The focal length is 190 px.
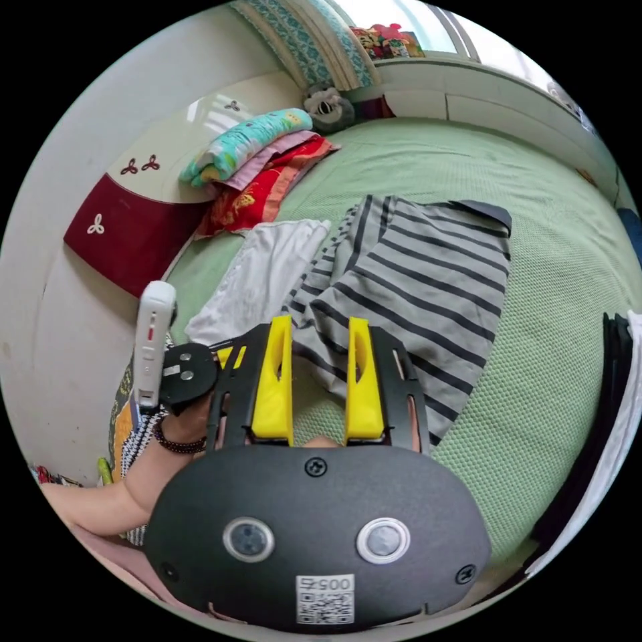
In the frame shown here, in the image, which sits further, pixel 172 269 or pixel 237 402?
pixel 172 269

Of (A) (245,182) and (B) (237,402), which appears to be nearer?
(B) (237,402)

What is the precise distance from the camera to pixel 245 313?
323 mm

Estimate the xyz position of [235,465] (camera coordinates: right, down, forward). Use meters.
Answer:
(-0.026, 0.042, 0.043)

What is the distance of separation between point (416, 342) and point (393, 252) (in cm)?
11.5

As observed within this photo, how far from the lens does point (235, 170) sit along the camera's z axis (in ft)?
1.298

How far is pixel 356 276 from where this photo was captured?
0.214 m

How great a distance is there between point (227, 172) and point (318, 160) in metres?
0.318

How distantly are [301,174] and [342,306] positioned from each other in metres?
0.541

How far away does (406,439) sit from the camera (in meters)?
0.057

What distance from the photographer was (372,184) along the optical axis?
35.2cm

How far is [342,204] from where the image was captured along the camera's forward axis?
35.7 centimetres

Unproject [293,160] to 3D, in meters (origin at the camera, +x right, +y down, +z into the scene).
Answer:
(-0.091, -0.509, 0.441)

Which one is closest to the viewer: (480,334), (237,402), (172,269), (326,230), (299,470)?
(299,470)

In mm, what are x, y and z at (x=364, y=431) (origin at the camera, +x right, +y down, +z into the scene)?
(15, 38, 61)

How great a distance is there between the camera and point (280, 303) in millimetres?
286

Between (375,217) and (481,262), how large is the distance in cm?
16.1

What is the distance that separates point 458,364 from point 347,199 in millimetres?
384

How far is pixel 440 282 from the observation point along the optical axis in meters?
0.189

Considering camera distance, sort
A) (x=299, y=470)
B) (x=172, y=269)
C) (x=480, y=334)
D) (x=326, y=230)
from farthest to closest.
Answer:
(x=172, y=269), (x=326, y=230), (x=480, y=334), (x=299, y=470)

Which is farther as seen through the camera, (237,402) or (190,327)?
(190,327)

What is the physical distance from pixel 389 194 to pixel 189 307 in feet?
1.810

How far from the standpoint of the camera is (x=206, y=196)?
0.531m
